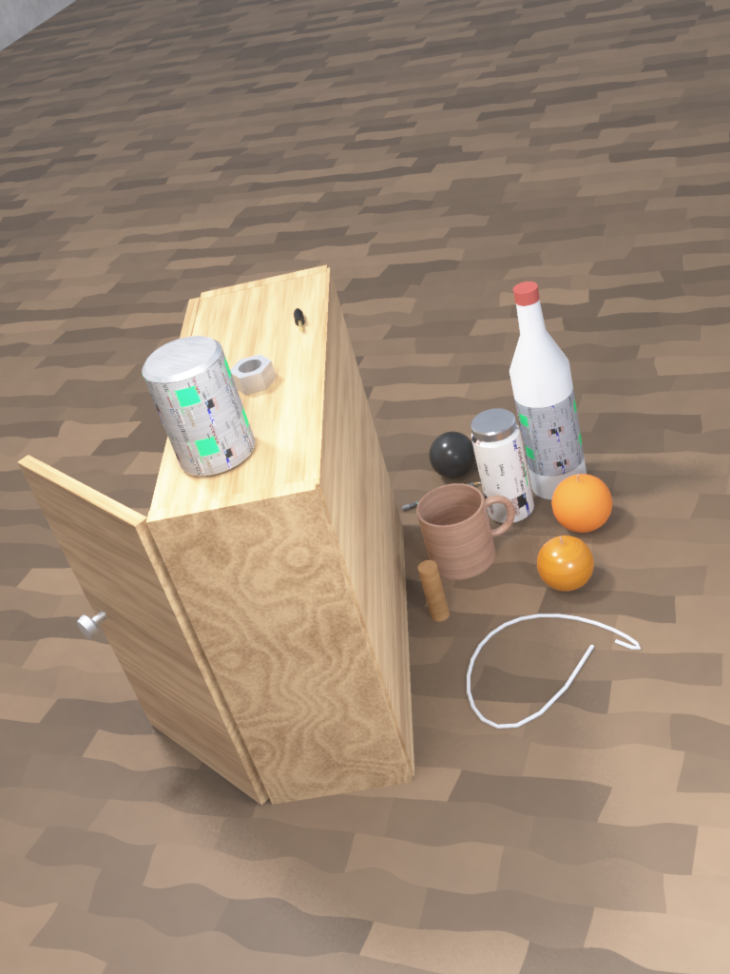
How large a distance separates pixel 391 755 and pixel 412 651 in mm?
203

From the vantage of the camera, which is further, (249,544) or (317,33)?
(317,33)

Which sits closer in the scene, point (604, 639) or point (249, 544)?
point (249, 544)

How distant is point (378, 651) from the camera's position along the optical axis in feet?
3.83

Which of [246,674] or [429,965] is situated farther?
[246,674]

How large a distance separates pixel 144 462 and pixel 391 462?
0.43m

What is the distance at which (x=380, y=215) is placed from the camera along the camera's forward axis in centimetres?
244.8

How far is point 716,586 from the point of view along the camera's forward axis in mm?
1365

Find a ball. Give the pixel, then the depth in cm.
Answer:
[451,455], 160.8 cm

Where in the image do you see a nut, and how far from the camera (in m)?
(253,374), 1.159 m

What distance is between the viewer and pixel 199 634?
1.11 metres

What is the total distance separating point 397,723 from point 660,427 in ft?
2.17

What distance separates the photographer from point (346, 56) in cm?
342.2

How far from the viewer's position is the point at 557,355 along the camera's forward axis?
4.774 feet

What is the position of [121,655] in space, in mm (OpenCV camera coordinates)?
(-276, 191, 1319)

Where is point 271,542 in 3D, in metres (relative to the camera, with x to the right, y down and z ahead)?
(-0.084, 0.050, 1.047)

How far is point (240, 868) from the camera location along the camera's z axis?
47.47 inches

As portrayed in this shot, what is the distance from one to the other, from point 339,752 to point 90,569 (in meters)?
0.32

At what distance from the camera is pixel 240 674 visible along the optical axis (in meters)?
1.15
